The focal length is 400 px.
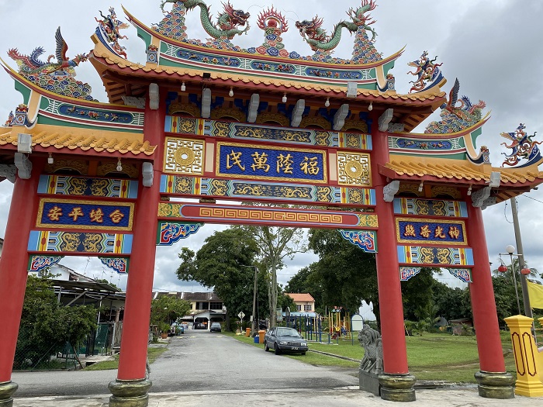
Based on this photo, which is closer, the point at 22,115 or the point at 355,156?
the point at 22,115

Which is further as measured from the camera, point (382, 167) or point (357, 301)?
point (357, 301)

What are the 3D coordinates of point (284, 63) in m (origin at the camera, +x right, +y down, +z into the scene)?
(0.28, -3.08, 8.69)

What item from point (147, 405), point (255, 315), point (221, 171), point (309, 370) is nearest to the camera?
point (147, 405)

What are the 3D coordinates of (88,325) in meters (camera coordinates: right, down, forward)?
(-6.16, 4.09, 13.29)

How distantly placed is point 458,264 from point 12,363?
8215 mm

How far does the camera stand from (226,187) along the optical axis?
7.64 metres

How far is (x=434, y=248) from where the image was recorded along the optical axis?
319 inches

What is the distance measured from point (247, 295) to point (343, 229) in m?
38.4

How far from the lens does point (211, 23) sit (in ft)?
28.5

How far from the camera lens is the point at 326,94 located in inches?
302

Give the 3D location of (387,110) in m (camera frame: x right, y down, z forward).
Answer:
(2.43, -1.95, 8.30)

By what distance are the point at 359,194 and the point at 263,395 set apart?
4.42m

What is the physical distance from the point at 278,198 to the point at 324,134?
184 cm

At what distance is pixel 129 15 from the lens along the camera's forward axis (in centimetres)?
808

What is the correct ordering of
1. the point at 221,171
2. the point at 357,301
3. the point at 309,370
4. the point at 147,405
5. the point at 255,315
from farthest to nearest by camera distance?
the point at 255,315 → the point at 357,301 → the point at 309,370 → the point at 221,171 → the point at 147,405

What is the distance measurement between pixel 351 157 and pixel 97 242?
17.2ft

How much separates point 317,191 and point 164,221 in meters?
3.05

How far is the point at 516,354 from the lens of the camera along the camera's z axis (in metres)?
8.20

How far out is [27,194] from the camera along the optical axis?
674 cm

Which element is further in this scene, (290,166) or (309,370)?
(309,370)

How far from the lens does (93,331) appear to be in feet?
54.9

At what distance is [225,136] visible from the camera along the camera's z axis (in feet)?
26.3
